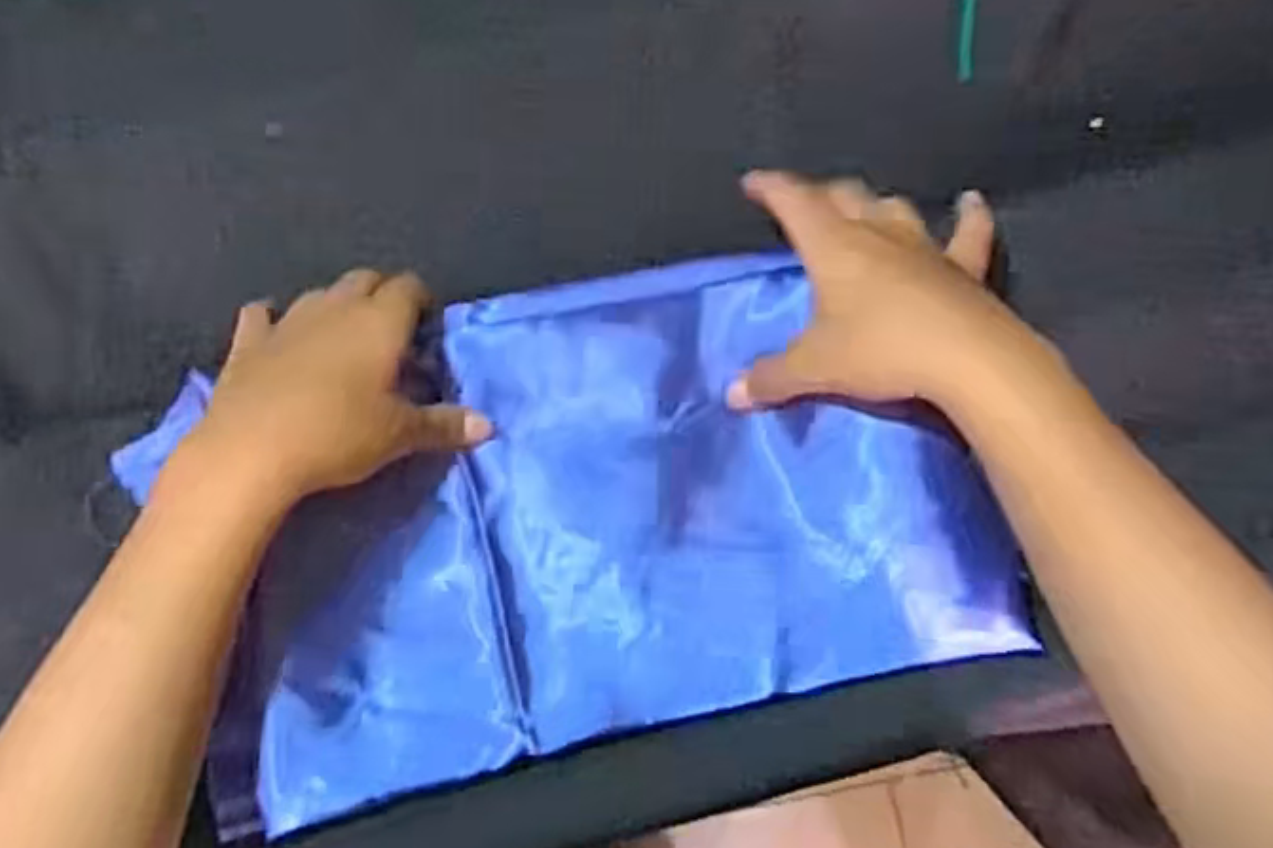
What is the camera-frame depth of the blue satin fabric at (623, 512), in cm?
48.6
